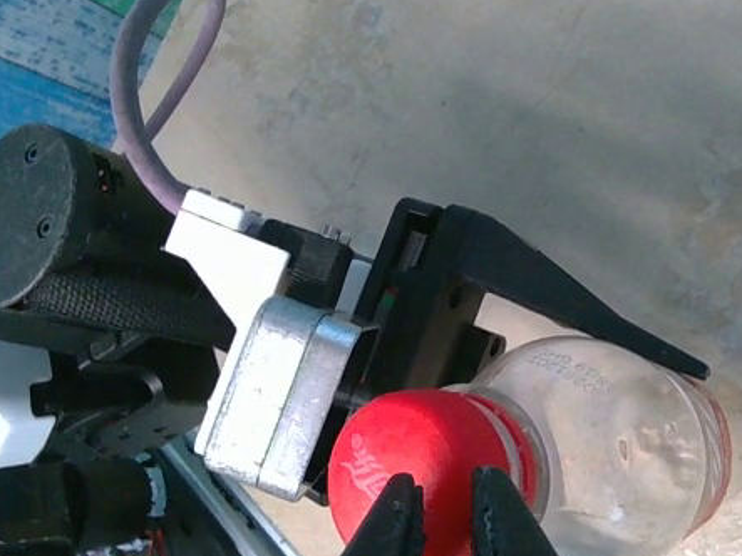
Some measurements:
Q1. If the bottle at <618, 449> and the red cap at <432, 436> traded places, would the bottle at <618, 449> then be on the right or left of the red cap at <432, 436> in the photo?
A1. left

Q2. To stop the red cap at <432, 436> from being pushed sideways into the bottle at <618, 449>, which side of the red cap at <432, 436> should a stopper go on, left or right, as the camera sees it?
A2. right

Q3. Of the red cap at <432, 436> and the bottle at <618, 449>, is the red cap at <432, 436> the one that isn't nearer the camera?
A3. no

